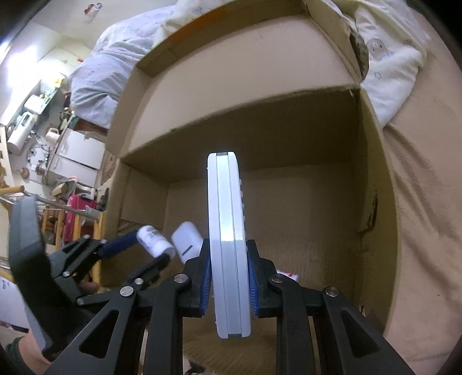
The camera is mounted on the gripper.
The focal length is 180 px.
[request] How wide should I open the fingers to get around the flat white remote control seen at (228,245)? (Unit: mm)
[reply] Approx. 20 mm
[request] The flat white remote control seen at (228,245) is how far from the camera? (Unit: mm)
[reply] Approx. 97 mm
